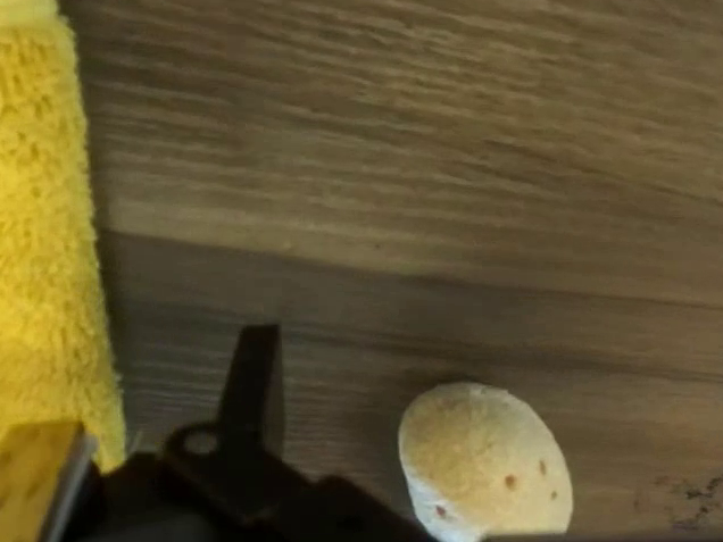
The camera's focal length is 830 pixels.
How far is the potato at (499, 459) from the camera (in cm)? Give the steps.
True size ≈ 4.2 cm
Endpoints: (403, 475), (560, 449)
Size in the image = √((560 − 403)² + (475 − 449)²) = 159 px
Distance from the camera = focal length × true size / size in the image = 830 × 4.2 / 159 = 21.9 cm
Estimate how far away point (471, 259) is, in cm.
19.7
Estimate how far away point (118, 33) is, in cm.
15.5
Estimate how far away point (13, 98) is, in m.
0.145
